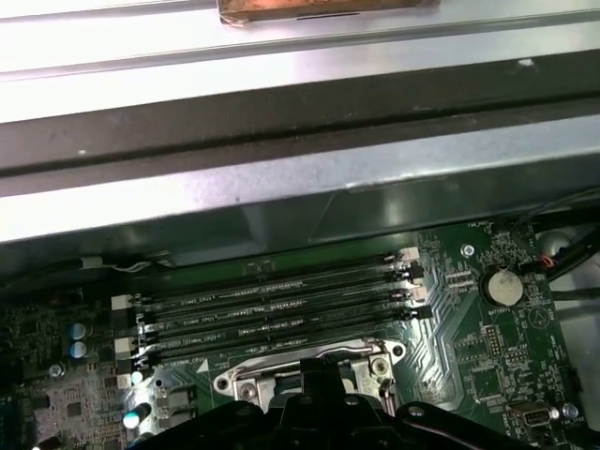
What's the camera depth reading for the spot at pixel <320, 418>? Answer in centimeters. Around 10cm
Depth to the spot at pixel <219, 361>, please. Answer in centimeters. Around 19cm
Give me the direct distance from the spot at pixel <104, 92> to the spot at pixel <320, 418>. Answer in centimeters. Around 23cm
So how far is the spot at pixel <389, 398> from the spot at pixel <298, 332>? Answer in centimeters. Around 6cm
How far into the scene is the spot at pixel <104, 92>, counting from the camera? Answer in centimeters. Around 24cm
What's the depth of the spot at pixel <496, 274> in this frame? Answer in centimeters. Around 21cm
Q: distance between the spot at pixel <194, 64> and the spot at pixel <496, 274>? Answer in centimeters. Around 23cm
